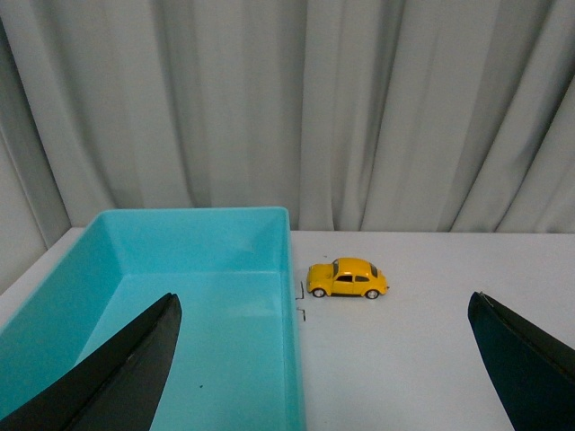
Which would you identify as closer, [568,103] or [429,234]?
[568,103]

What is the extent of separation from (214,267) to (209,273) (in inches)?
0.44

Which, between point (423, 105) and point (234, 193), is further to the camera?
point (234, 193)

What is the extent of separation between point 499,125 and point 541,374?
0.514 metres

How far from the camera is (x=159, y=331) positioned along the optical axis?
0.085 m

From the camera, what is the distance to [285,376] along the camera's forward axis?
365mm

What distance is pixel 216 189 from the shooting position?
553mm

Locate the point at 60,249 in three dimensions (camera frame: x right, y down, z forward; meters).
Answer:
(-0.356, 0.045, 0.559)

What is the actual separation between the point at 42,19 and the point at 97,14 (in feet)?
0.209

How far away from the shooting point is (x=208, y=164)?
1.736ft

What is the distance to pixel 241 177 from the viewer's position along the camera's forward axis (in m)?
0.540

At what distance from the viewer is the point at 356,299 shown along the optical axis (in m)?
0.466

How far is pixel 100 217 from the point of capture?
0.453 m

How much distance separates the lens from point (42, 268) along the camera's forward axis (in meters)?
0.519

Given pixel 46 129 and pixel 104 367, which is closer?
pixel 104 367

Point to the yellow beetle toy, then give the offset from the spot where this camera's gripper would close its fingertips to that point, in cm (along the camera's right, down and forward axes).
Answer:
(348, 279), offset (6.8, 5.3, 35.0)

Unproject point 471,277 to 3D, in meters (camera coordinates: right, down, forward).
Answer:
(0.262, 0.081, 0.507)

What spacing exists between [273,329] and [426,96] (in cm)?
35.1
